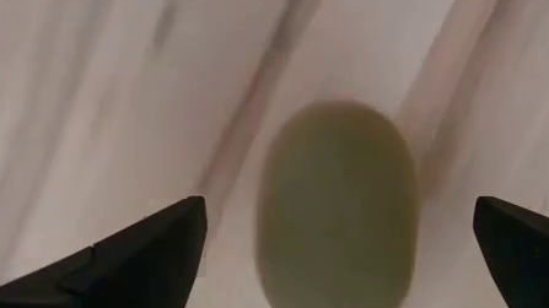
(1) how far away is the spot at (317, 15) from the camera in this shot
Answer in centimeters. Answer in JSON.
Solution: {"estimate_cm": 13.6}
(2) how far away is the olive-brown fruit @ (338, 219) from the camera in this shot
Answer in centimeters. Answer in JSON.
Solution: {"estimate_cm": 11.2}
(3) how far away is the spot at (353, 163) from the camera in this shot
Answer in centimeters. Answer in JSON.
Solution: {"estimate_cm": 11.4}
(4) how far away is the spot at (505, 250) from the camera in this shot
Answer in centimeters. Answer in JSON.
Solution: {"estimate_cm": 8.9}
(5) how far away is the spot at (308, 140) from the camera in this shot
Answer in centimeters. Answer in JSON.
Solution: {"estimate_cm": 11.9}
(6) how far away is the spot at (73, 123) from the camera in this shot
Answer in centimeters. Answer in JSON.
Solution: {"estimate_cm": 15.4}
